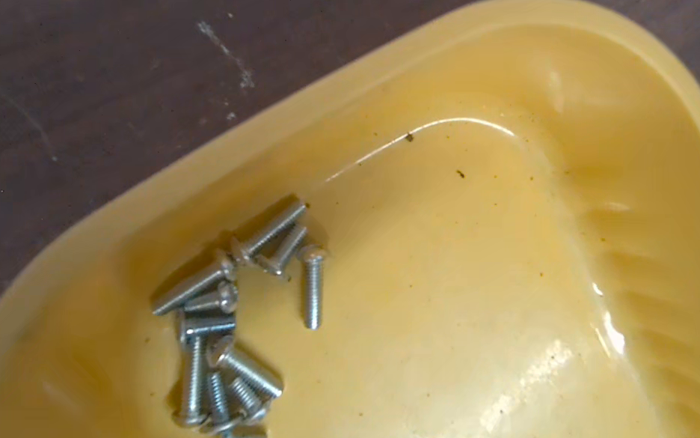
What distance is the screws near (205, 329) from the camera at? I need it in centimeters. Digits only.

15.7

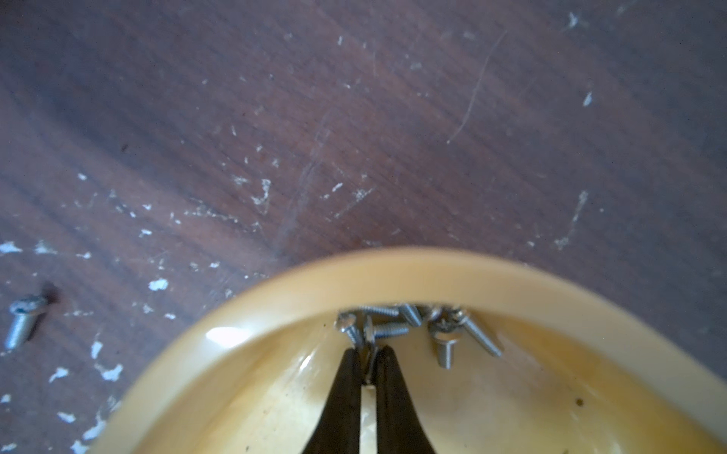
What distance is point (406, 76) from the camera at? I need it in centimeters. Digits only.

9.1

